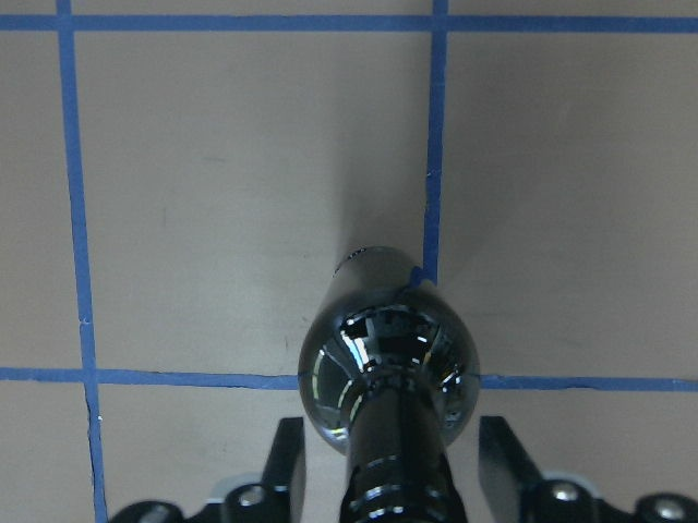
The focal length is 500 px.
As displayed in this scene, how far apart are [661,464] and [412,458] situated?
33.6 centimetres

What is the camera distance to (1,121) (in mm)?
331

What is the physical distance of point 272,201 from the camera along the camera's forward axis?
1.106 ft

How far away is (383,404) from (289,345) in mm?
211

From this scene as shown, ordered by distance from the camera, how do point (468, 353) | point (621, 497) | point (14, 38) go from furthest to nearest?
point (621, 497) > point (14, 38) > point (468, 353)

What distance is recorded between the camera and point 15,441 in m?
0.370

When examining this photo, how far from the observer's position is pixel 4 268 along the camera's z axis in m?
0.348

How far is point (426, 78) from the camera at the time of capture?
12.69 inches

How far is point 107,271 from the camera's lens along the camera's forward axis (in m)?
0.347

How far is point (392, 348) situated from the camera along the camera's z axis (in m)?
0.176

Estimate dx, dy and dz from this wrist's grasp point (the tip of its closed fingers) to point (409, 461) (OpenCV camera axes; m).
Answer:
(0.001, -0.010, -0.040)

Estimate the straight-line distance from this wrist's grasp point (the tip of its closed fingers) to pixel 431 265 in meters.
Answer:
0.195

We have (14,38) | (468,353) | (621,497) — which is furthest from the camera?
(621,497)

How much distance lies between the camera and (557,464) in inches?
14.40

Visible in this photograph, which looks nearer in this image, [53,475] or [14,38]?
[14,38]

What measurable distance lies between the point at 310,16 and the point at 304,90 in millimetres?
45

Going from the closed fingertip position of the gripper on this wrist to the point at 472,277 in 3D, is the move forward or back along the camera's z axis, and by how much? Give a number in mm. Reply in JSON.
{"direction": "forward", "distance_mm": 183}

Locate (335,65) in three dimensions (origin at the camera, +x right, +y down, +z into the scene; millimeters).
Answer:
(-12, -124, 322)

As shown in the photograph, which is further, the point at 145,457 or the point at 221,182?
the point at 145,457

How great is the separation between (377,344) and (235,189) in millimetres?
197

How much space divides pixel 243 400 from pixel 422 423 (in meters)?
0.247

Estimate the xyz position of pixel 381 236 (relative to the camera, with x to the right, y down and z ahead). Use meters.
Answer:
(0.018, -0.016, 0.340)

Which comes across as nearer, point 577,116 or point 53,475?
point 577,116

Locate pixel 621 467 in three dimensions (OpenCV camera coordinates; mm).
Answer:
(194, 151, 366)

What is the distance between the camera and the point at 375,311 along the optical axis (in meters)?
0.185

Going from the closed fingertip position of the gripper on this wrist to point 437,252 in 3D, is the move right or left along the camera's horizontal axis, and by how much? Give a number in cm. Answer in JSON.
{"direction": "right", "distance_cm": 4.5}

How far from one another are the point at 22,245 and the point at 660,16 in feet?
1.457
